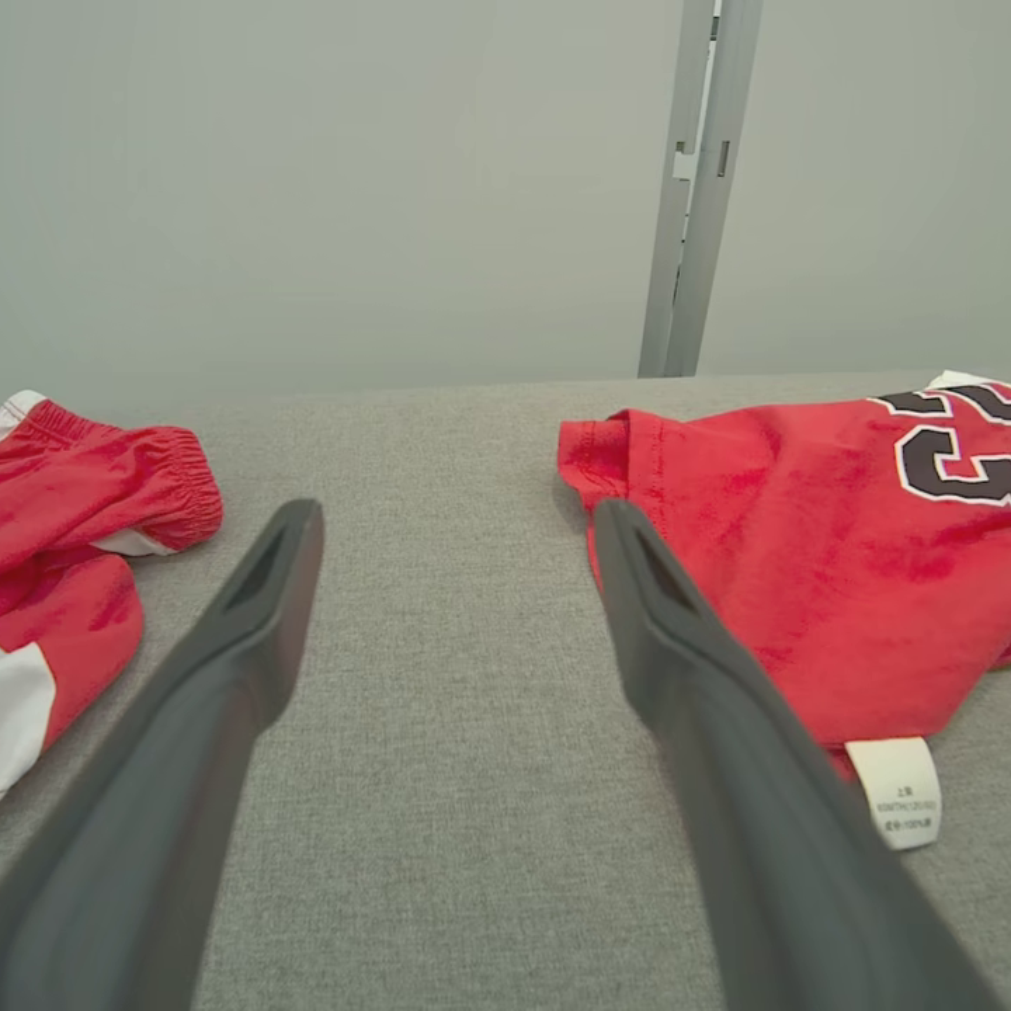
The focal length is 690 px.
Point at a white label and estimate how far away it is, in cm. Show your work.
Location: (893, 763)
Opposite edges: (884, 740), (919, 846)
Apparent span = sqrt((919 - 884)**2 + (846 - 740)**2) = 112 px
True span ~ 3.1 cm
Depth = focal length * true span / apparent span = 690 * 3.1 / 112 = 19.1 cm
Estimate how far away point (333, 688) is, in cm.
25.4
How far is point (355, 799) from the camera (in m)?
0.219
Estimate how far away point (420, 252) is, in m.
0.737
